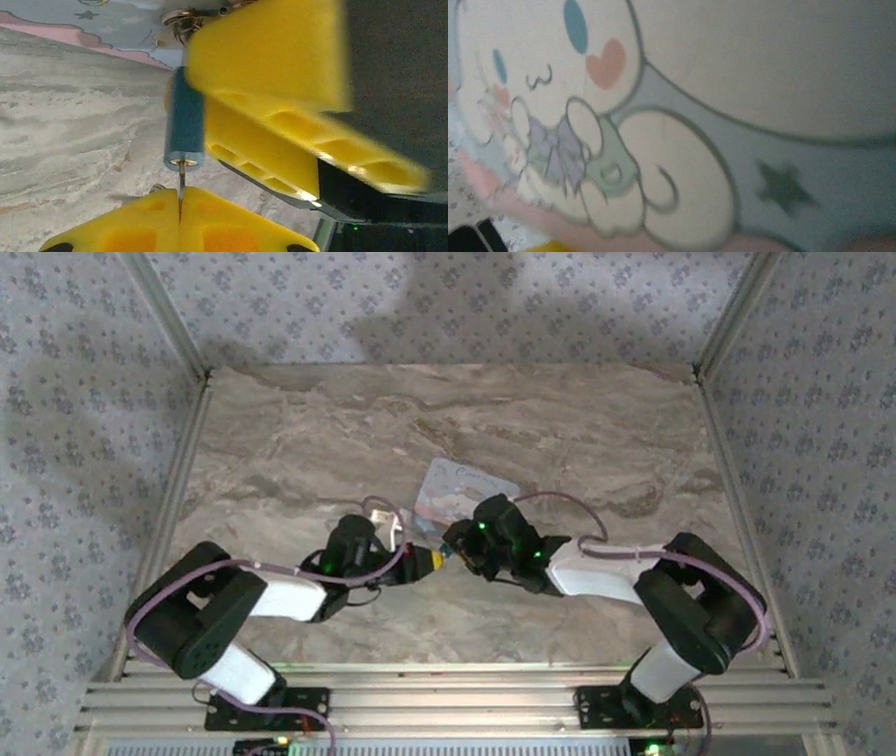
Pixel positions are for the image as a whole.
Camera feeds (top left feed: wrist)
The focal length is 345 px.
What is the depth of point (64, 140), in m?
0.132
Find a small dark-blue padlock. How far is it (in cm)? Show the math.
Location: (184, 119)
Edge pixels: (184, 67), (184, 160)
Apparent size = 160 − 67 = 93 px
Physical size ≈ 2.6 cm
Depth = focal length × physical size / apparent size = 345 × 2.6 / 93 = 9.6 cm
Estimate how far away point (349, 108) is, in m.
0.069
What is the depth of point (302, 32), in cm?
7.7
